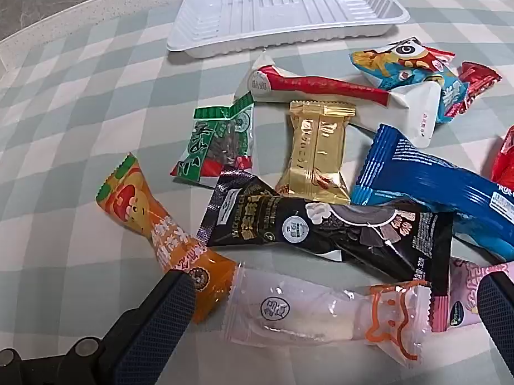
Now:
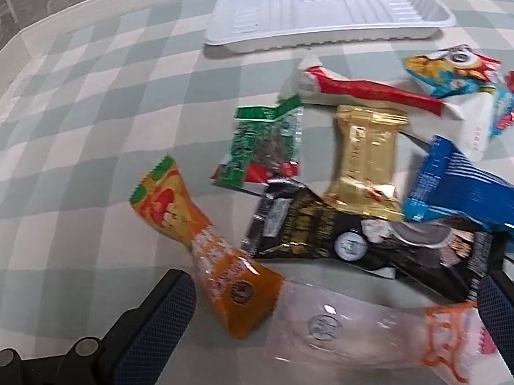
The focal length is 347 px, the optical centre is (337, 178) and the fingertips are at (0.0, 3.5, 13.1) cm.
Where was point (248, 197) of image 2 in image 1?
[204, 190]
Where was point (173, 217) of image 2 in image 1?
[134, 210]
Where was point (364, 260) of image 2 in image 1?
[309, 242]
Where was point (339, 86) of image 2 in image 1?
[289, 82]
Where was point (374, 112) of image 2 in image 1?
[323, 105]
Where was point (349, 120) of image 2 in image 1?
[300, 114]
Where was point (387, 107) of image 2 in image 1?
[335, 100]
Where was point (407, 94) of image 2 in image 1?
[354, 86]
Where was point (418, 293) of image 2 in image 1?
[365, 273]
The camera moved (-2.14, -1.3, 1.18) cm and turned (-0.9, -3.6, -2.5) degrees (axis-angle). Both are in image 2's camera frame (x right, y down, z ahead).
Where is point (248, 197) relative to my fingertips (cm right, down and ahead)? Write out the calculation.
Same point in image 1: (204, 190)
Lens distortion: too large to triangulate
Depth by eye: about 26.0 cm
Right of the camera = (x - centre x) * depth / focal length = (248 - 337) * 26.0 / 347 = -6.7 cm
Down from the camera = (y - centre y) * depth / focal length = (197 - 178) * 26.0 / 347 = 1.4 cm
Offset = (right, down, depth) - fingertips = (-6.7, 1.4, 26.0) - (0.0, 3.5, 13.1) = (-6.7, -2.1, 12.9) cm
Between the fingers? no
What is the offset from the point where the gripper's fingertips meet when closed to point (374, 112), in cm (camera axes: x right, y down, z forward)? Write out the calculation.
Same point in image 1: (323, 105)
Lens distortion: small
Without the rotation = (323, 105) rotated by (0.9, 3.6, 2.5) degrees = (348, 99)
Disparity in x = 348 - 374 = -26 px
Pixels from centre = 348 - 337 = 11 px
Depth = (focal length * move right - pixels from centre * move ahead) / disparity = (347 * (-2.14) - 11 * 1.18) / (-26) = (-742.58 - 12.98) / (-26) = -755.56 / (-26) = 29.1 cm
Right of the camera: about 3.1 cm
Down from the camera: about -5.7 cm
Offset = (right, down, depth) - fingertips = (3.1, -5.7, 29.1) - (0.0, 3.5, 13.1) = (3.1, -9.2, 16.0) cm
Between the fingers? no
